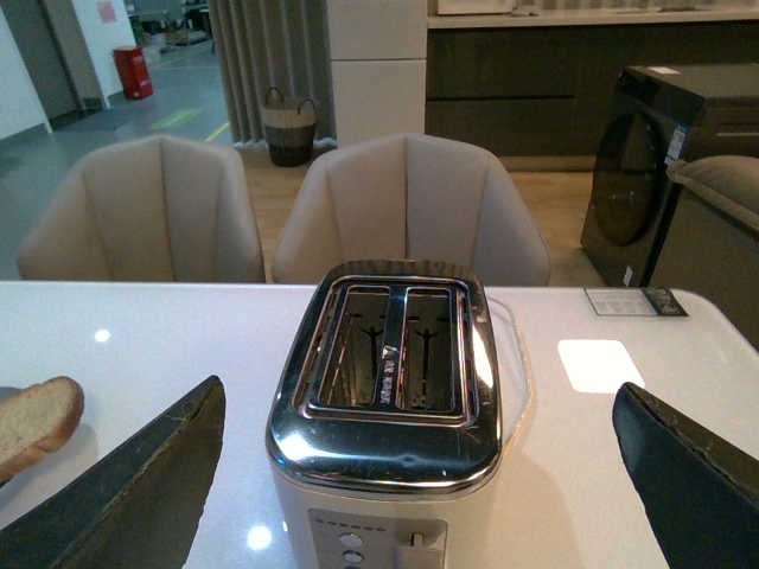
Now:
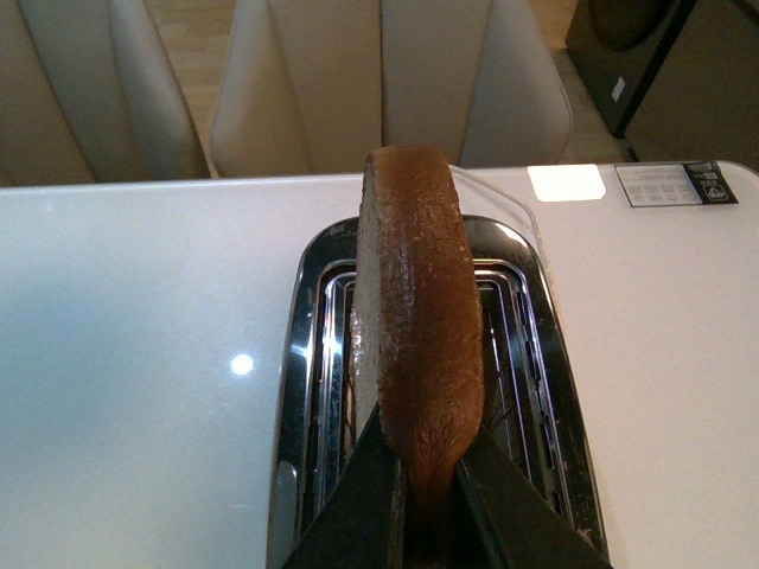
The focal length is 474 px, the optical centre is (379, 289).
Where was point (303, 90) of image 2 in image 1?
[345, 234]
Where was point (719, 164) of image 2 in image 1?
[672, 290]
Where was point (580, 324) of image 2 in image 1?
[549, 390]
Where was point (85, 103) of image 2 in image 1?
[187, 239]
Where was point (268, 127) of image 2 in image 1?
[316, 254]
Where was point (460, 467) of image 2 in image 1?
on the gripper
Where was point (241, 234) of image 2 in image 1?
[284, 317]
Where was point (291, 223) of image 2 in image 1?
hidden
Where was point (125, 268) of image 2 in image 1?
[194, 333]
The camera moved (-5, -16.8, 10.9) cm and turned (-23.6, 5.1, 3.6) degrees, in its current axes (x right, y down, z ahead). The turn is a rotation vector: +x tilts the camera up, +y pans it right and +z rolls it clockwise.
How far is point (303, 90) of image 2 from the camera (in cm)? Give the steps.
In image 1: (345, 234)
Lens distortion: small
With the camera's turn undone = (345, 234) rotated by (23.6, -5.1, -3.6) degrees = (282, 15)
Shift in y = 15 − 90 = -75 px
Pixels from centre = 15 − 289 = -274 px
Depth = (focal length × move down − pixels from centre × move ahead) / shift = (474 × (-16.8) − (-274) × 10.9) / (-75) = (-7963.2 − (-2986.6)) / (-75) = -4976.6 / (-75) = 66.4 cm
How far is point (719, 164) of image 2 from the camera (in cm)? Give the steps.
In image 1: (672, 290)
Lens distortion: small
With the camera's turn undone = (672, 290) rotated by (23.6, -5.1, -3.6) degrees = (634, 70)
Shift in y = 70 − 164 = -94 px
Pixels from centre = 70 − 289 = -219 px
Depth = (focal length × move down − pixels from centre × move ahead) / shift = (474 × (-16.8) − (-219) × 10.9) / (-94) = (-7963.2 − (-2387.1)) / (-94) = -5576.1 / (-94) = 59.3 cm
